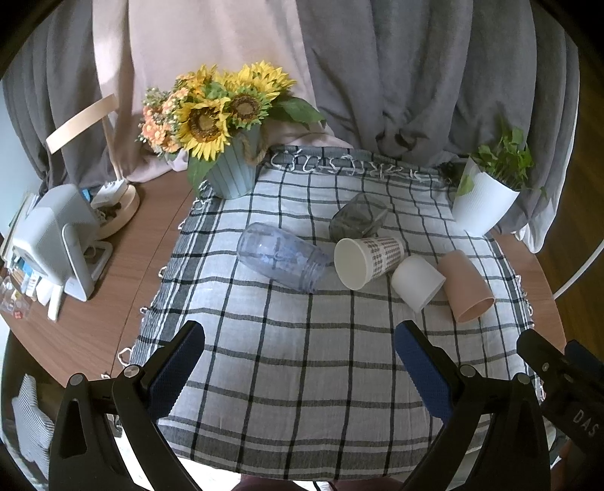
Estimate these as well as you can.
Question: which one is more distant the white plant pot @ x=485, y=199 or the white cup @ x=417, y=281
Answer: white plant pot

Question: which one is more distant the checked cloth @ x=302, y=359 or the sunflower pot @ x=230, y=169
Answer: sunflower pot

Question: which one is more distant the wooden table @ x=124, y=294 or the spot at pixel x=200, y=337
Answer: wooden table @ x=124, y=294

